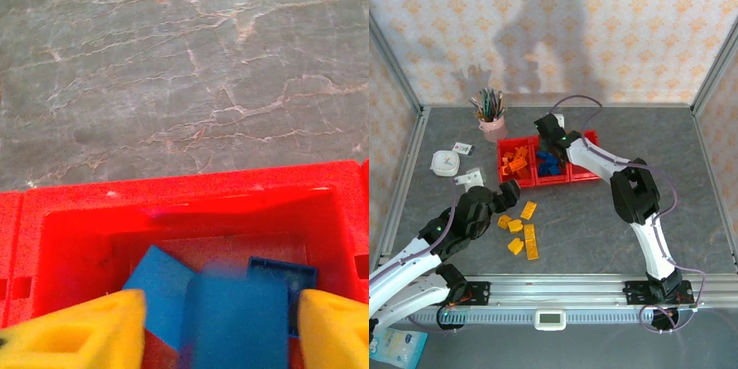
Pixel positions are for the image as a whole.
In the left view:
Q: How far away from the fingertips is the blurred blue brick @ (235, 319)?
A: Around 1.7 centimetres.
